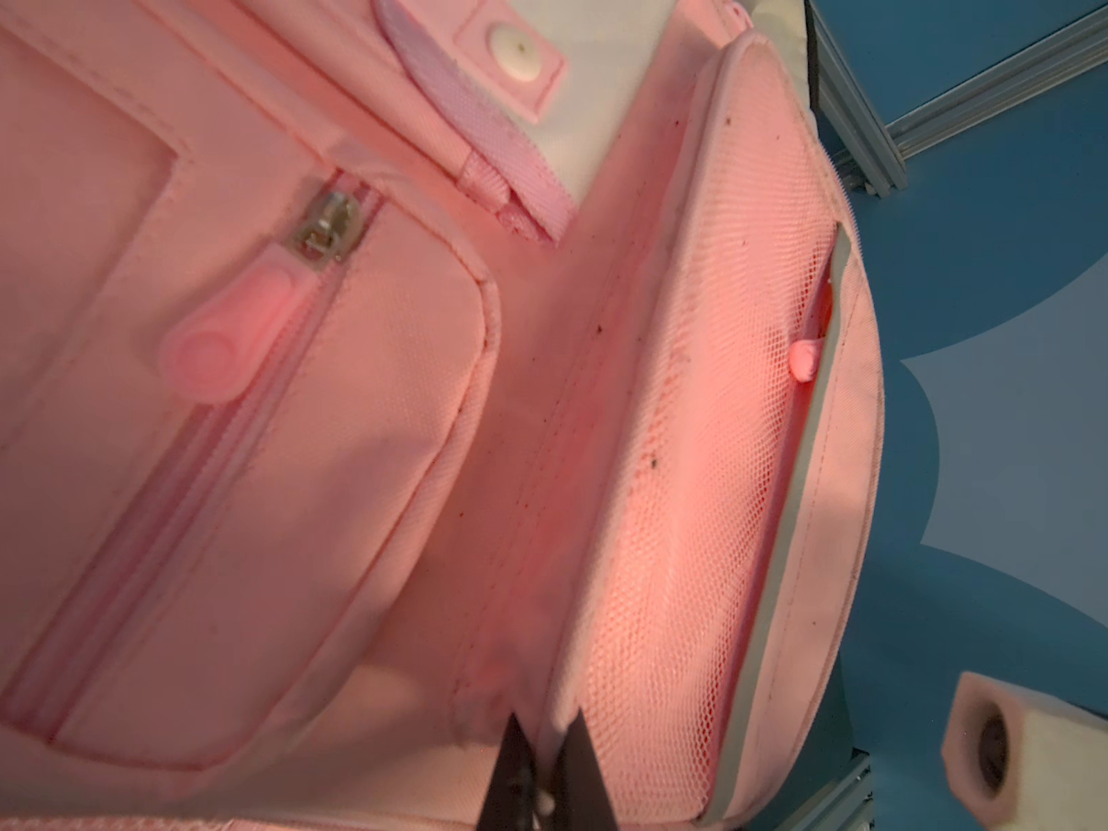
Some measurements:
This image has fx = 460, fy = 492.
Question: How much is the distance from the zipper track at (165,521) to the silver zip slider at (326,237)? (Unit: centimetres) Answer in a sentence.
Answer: The 3D distance between the zipper track at (165,521) and the silver zip slider at (326,237) comes to 5.0 centimetres.

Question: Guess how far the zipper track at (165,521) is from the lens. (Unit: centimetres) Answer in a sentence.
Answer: The zipper track at (165,521) lies at roughly 7.3 centimetres from the camera.

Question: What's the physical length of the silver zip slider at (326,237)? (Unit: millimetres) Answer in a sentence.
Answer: Tip to tip, the silver zip slider at (326,237) measures about 14 millimetres.

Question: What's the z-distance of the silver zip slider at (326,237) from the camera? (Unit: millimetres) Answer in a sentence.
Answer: In camera coordinates, the silver zip slider at (326,237) has a depth of 80 millimetres.

